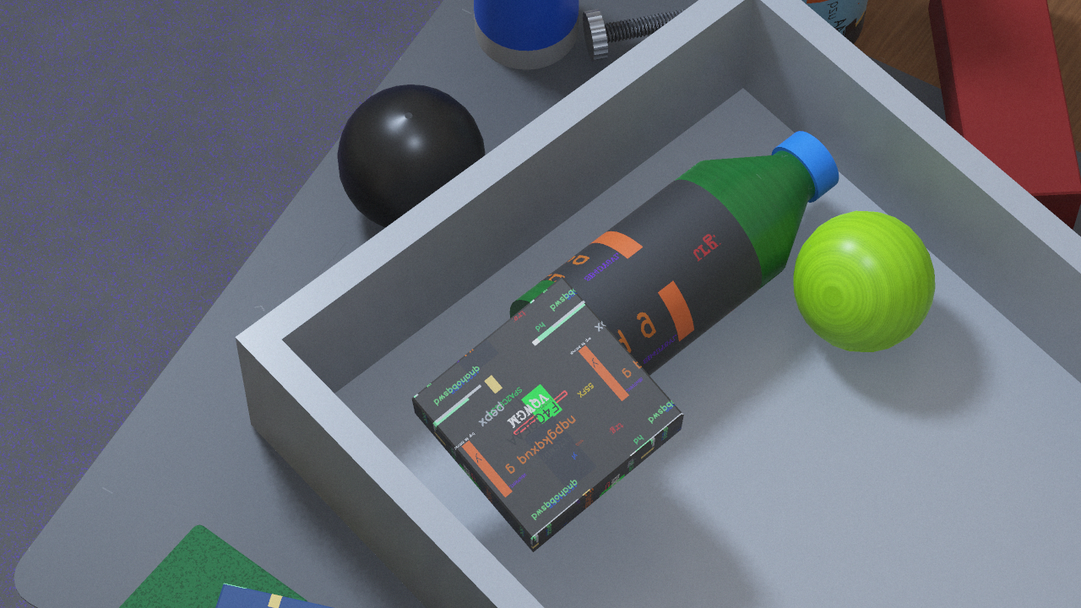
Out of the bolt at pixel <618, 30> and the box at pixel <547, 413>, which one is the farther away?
bolt
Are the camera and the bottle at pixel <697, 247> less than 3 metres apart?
Yes
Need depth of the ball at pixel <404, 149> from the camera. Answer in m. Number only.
1.23
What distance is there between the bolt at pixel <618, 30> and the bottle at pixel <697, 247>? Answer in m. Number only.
0.16
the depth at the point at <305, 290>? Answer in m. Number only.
1.17
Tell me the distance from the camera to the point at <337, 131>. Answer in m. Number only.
2.39
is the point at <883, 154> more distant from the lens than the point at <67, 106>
No
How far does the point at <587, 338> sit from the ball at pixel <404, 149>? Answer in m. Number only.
0.14
